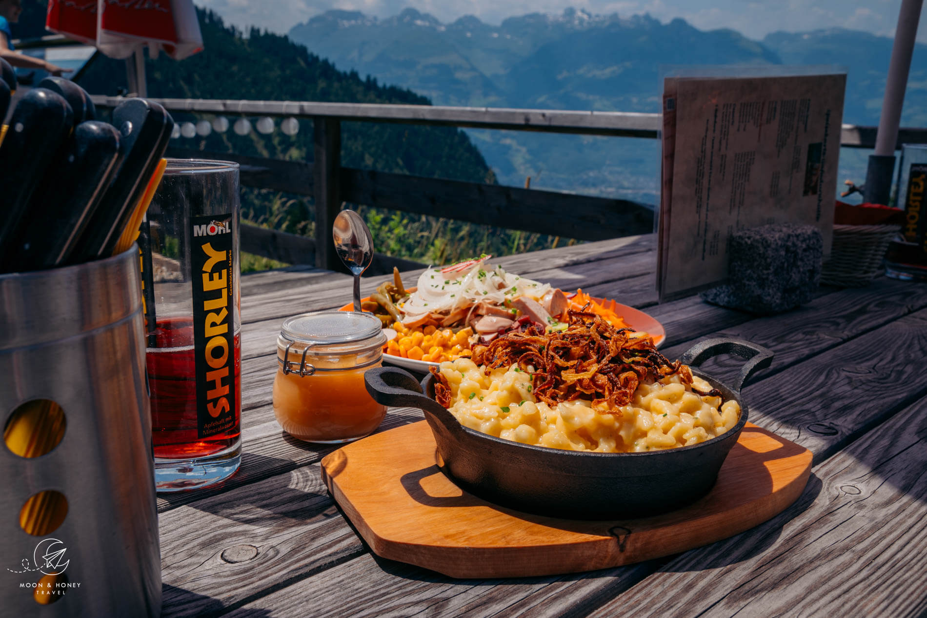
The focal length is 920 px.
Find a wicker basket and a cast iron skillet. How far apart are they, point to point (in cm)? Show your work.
Wicker basket: at (856, 254), depth ≈ 110.2 cm
Cast iron skillet: at (575, 469), depth ≈ 51.0 cm
Gap in the image plane ≈ 43.8 cm
Depth gap = 110.2 - 51.0 = 59.2 cm
Distance = sqrt(gap in the image plane^2 + depth gap^2) = sqrt(43.8^2 + 59.2^2) = 73.6 cm
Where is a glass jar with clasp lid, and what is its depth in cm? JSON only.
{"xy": [327, 376], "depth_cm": 61.6}
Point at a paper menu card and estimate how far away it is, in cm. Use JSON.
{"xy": [742, 167], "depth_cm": 95.9}
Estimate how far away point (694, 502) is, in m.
0.56
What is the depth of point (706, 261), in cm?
95.8
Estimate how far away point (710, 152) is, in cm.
91.3
